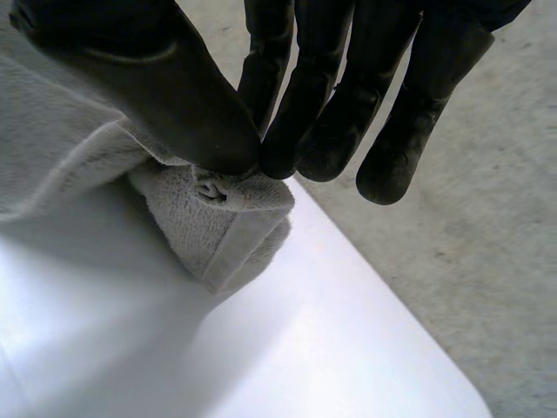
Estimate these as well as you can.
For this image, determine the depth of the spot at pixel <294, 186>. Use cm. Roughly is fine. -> 66
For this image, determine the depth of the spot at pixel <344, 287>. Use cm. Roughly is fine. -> 53
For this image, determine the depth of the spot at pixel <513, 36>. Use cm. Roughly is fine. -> 50
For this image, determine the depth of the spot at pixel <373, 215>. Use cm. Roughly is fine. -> 63
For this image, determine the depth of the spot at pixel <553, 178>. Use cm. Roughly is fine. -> 50
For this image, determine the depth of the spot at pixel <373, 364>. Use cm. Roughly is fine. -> 45
